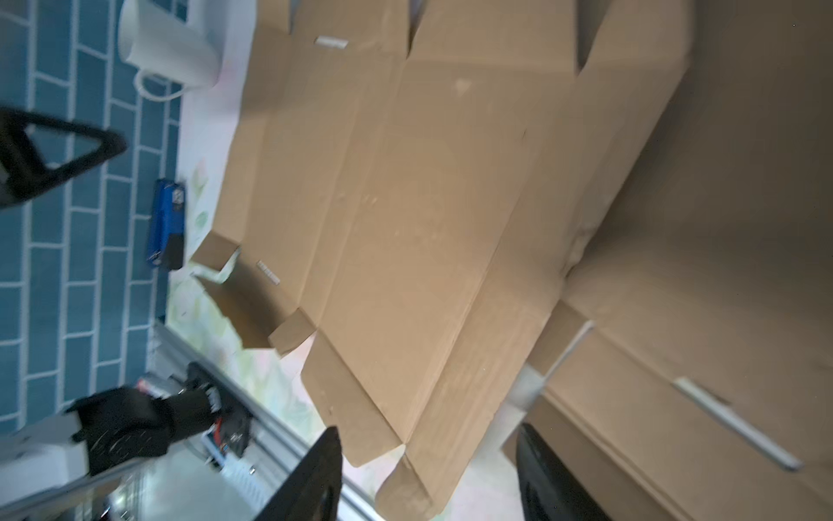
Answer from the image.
* **finger alignment to the box @ (x=429, y=167):** 1 cm to the right, 5 cm up.
* **fingertips to the box @ (x=429, y=167) along approach axis:** 21 cm.
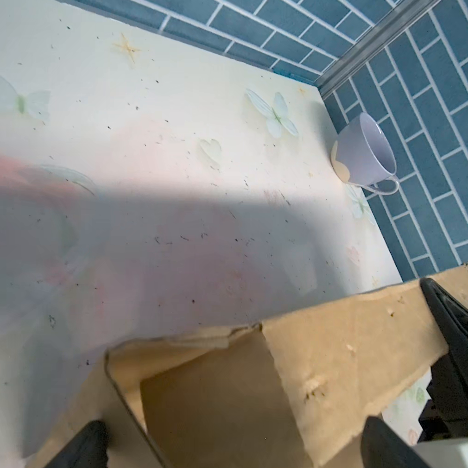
* **fingertips to the cardboard @ (x=319, y=356) along approach axis:** 3 cm.
